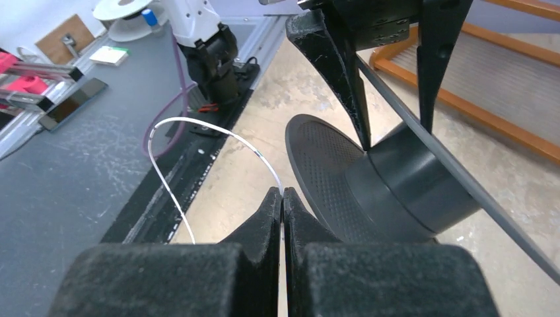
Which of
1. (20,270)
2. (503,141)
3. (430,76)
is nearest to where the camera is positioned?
(430,76)

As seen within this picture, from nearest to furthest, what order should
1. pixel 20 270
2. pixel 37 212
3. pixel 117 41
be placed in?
pixel 20 270 < pixel 37 212 < pixel 117 41

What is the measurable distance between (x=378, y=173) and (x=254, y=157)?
0.308m

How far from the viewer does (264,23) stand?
0.711m

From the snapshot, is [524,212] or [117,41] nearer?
[524,212]

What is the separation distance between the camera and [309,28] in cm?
14.5

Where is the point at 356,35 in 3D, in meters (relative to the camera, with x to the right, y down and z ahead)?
(0.046, -0.082, 0.185)

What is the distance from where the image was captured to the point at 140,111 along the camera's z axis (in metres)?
0.611

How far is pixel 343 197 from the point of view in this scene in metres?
0.188

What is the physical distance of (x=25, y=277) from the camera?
0.434 metres

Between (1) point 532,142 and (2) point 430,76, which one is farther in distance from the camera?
(1) point 532,142

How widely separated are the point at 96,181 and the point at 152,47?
419 mm

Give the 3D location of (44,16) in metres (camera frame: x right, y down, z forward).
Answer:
(-1.950, -1.191, 2.297)

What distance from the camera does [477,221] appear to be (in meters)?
0.350

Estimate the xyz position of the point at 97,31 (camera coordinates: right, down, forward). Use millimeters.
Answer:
(-1847, -1296, 2784)

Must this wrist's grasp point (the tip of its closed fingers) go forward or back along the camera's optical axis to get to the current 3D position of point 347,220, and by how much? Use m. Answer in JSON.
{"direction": "forward", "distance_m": 0.020}

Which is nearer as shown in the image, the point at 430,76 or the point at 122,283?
the point at 122,283

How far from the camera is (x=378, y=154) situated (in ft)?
0.673

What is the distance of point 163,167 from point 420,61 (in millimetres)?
454

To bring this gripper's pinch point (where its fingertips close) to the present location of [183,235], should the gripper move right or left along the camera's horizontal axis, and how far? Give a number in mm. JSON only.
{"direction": "left", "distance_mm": 150}

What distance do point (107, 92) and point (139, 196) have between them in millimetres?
354

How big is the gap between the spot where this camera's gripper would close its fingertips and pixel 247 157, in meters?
0.343

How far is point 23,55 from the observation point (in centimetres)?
208.5

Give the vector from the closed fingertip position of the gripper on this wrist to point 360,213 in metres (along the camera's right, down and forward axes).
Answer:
(0.051, 0.018, 0.039)

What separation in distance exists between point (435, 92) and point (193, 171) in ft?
1.326

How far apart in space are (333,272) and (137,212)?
1.631 feet

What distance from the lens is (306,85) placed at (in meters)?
0.558
